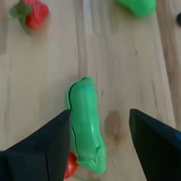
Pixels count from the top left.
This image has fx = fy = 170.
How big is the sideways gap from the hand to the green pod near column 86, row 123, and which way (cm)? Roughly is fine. Maybe 1cm left.
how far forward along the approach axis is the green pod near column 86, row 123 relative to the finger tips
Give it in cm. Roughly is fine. Approx. 4cm.
